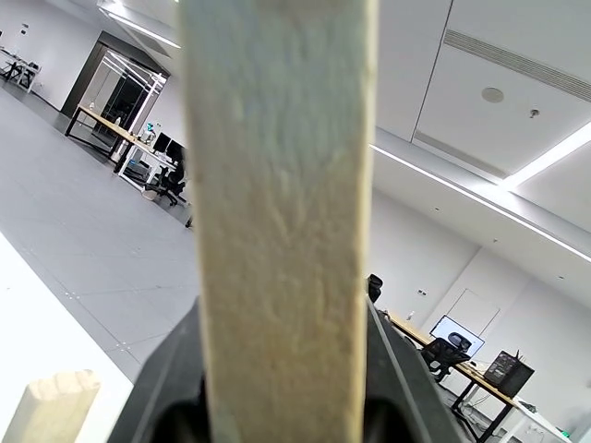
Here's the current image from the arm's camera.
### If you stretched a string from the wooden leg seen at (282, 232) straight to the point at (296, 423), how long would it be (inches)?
1.6 inches

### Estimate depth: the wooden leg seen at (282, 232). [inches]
2.0 inches

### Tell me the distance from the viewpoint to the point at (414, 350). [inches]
2.7 inches

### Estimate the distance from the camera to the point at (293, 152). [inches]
2.0 inches

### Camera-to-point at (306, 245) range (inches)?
2.0 inches

